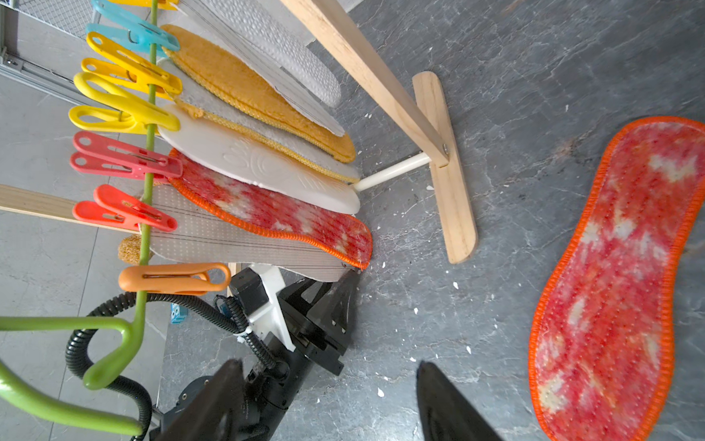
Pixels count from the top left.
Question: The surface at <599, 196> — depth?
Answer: Roughly 23.6 cm

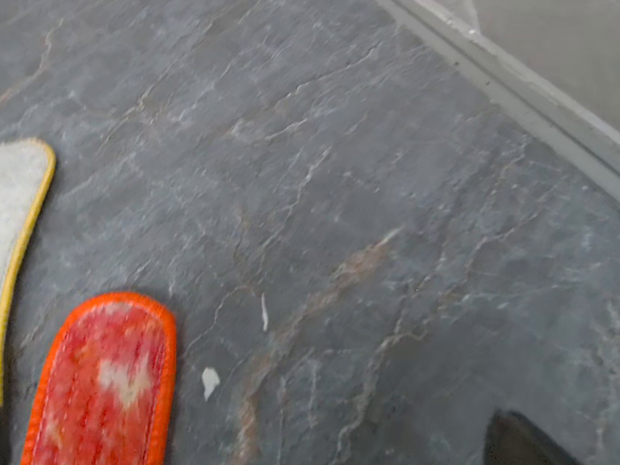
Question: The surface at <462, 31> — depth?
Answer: Roughly 36.3 cm

